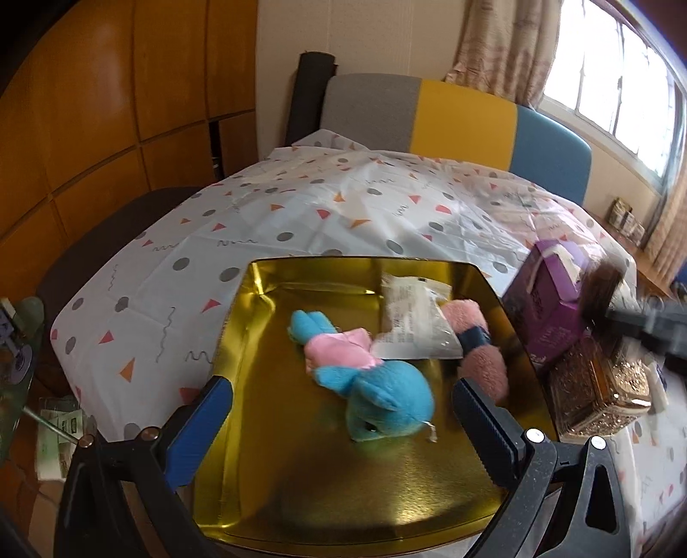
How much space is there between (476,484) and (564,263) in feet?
0.743

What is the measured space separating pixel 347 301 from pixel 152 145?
0.990 metres

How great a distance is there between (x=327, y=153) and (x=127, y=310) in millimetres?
769

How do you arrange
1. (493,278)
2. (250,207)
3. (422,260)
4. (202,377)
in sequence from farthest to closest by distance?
(250,207), (493,278), (422,260), (202,377)

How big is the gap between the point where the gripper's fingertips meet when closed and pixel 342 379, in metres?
0.067

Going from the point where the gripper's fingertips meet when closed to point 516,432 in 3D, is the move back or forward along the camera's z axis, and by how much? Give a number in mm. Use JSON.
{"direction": "back", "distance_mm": 65}

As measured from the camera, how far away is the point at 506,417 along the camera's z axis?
7.4 centimetres

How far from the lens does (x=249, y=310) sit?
285 mm

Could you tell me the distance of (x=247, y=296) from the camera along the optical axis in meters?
0.279

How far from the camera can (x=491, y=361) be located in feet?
0.671

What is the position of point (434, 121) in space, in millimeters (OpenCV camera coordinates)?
(340, -655, 762)

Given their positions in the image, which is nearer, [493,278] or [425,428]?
[425,428]

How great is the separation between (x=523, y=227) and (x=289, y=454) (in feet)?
2.334

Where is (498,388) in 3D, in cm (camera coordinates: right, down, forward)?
(13.6, 7.7, 19.0)

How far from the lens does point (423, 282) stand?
0.289 metres

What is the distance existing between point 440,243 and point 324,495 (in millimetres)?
409

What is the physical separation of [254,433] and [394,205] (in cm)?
45.1

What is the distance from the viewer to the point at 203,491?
0.129 metres

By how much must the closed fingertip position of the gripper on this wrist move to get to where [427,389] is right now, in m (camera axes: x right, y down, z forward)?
(0.067, 0.035, 0.057)

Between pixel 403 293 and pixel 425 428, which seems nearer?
pixel 425 428

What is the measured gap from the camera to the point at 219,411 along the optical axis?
0.093m

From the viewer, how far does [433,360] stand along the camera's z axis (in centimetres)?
25.8

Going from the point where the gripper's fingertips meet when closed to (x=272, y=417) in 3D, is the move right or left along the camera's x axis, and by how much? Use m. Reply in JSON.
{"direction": "left", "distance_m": 0.061}

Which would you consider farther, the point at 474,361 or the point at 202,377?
the point at 202,377

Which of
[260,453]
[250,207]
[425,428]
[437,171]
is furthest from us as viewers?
[437,171]

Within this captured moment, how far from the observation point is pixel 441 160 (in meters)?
0.820

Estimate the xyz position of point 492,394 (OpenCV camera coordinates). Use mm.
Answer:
(128, 81, 188)
